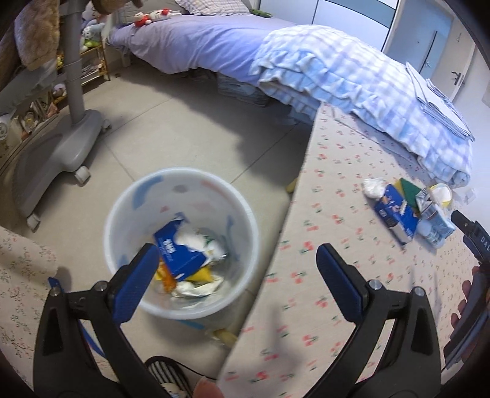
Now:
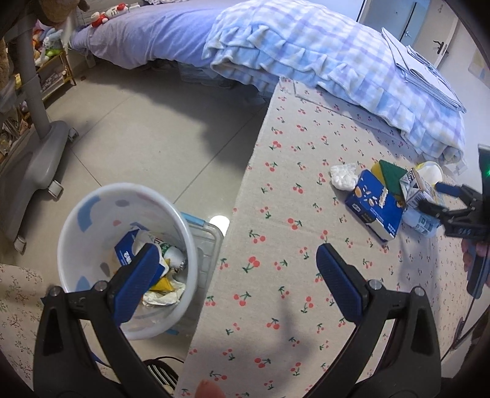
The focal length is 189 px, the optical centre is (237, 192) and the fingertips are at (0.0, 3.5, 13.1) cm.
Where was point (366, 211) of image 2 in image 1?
[390, 216]
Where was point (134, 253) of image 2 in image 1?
[177, 242]
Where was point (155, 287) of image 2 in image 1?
[192, 277]
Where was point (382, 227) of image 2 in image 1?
[402, 230]
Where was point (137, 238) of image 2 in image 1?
[181, 228]
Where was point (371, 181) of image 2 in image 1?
[394, 193]
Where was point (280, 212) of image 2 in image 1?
[326, 209]
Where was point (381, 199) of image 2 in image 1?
[401, 208]
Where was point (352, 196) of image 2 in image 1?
[380, 203]
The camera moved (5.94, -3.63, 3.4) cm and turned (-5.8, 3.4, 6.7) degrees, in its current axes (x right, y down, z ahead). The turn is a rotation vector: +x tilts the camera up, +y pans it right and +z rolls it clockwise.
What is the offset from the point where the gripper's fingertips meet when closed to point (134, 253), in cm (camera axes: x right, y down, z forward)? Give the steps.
In image 1: (177, 242)
Lens distortion: too large to triangulate
Estimated depth ≈ 27.2 cm
Right of the camera ≈ -17.3 cm
Down from the camera ≈ 10.3 cm
From the fingertips = (right, down, depth) − fingertips = (-17.3, 10.3, 27.2) − (0.0, 3.5, 13.1) = (-17.3, 6.8, 14.1) cm
Would closing now pinch that exact spot? no
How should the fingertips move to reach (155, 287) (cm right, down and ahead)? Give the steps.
In image 1: (192, 277)
Lens distortion: too large to triangulate
Estimated depth ≈ 25.9 cm
Right of the camera ≈ -13.3 cm
Down from the camera ≈ 15.5 cm
From the fingertips = (right, down, depth) − fingertips = (-13.3, 15.5, 25.9) − (0.0, 3.5, 13.1) = (-13.3, 12.0, 12.8) cm
Would closing now pinch that exact spot? no
